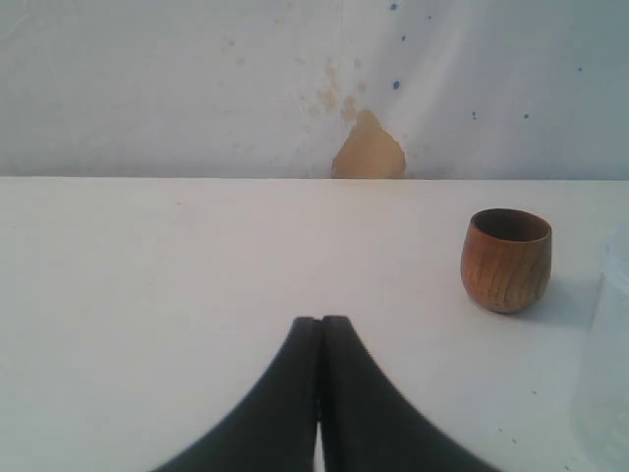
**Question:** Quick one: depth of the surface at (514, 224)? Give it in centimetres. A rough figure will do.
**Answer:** About 39 cm

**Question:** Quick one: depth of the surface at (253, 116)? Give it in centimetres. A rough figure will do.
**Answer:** About 65 cm

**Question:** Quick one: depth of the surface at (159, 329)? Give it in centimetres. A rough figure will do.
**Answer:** About 38 cm

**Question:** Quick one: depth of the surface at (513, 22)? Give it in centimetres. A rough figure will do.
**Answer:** About 56 cm

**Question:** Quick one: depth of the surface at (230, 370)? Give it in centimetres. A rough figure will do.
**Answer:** About 33 cm

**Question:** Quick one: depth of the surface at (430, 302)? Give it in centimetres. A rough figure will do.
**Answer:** About 40 cm

